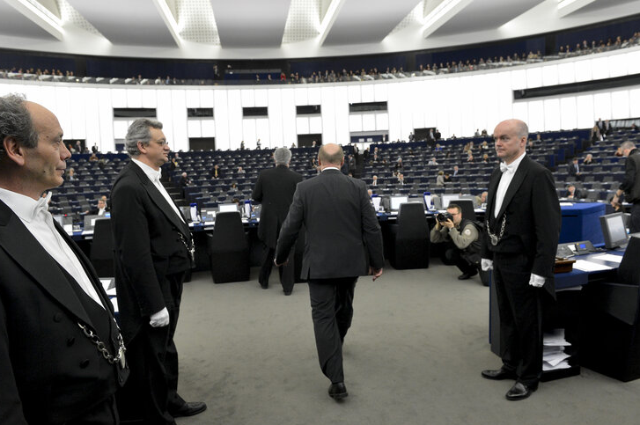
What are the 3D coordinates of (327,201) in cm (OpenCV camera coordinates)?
(5, -8, 286)

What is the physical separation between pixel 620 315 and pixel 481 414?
1.15 metres

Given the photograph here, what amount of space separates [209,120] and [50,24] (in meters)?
9.35

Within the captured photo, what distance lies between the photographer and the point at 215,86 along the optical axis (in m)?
26.5

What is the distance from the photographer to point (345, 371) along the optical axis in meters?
3.20

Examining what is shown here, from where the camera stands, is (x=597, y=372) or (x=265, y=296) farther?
(x=265, y=296)

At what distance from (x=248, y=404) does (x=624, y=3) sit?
26939mm

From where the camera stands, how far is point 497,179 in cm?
302

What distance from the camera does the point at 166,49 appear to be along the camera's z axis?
82.6 ft

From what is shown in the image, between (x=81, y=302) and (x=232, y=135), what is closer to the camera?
(x=81, y=302)

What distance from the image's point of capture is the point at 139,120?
2.34 metres

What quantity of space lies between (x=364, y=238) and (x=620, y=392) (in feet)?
6.10

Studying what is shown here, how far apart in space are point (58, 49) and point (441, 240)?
24592mm

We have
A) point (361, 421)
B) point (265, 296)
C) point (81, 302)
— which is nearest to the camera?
point (81, 302)

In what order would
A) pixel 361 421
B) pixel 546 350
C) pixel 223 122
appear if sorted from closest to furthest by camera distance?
pixel 361 421
pixel 546 350
pixel 223 122

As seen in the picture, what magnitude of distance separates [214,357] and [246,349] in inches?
10.9

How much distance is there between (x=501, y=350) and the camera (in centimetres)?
304

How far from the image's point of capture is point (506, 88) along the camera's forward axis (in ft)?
84.2

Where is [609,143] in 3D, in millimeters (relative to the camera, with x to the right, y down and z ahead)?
(11069, -2624, 16675)

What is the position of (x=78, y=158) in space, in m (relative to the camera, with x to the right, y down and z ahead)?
(-10.02, -2.23, 18.11)

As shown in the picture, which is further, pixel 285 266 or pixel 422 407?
pixel 285 266

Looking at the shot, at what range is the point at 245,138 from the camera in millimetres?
27903

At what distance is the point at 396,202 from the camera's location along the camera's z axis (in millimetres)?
7298
